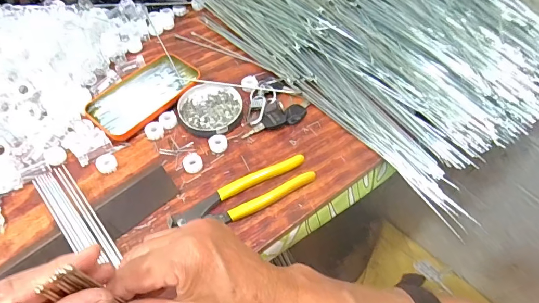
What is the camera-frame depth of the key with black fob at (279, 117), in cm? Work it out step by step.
Edge pixels: (241, 137), (308, 102)
Real size across the view ≈ 9.6 cm
Apparent size = √((308 − 241)² + (137 − 102)²) = 76 px
Focal length ≈ 380 px
Depth = focal length × real size / apparent size = 380 × 9.6 / 76 = 48.0 cm
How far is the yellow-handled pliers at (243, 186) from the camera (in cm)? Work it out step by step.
Edge pixels: (168, 225), (302, 154)
Real size across the view ≈ 16.7 cm
Apparent size = √((302 − 168)² + (225 − 154)²) = 152 px
Depth = focal length × real size / apparent size = 380 × 16.7 / 152 = 41.8 cm
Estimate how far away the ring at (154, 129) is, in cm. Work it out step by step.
Edge pixels: (143, 130), (164, 130)
Real size across the view ≈ 2.6 cm
Apparent size = 164 − 143 = 21 px
Depth = focal length × real size / apparent size = 380 × 2.6 / 21 = 47.0 cm
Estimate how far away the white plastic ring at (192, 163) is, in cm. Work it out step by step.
Edge pixels: (192, 152), (192, 174)
Real size across the view ≈ 2.5 cm
Apparent size = 174 − 152 = 22 px
Depth = focal length × real size / apparent size = 380 × 2.5 / 22 = 43.2 cm
